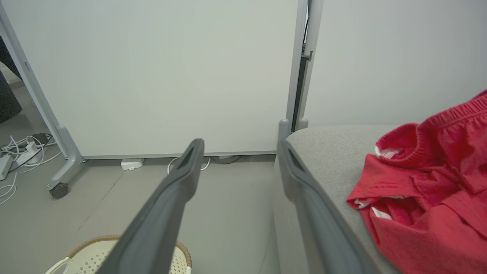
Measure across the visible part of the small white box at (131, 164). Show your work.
Physical size ≈ 9.7 cm
Opposite edges: (121, 165), (142, 163)
Size in the image = √((142 − 121)² + (165 − 163)²) = 21 px
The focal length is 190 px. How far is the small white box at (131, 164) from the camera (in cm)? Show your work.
Depth = focal length × physical size / size in the image = 190 × 9.7 / 21 = 87.8 cm
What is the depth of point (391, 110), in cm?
75.7
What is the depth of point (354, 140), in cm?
41.0
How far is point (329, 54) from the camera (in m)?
0.64
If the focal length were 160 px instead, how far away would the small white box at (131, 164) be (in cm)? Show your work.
Depth = focal length × physical size / size in the image = 160 × 9.7 / 21 = 73.9 cm
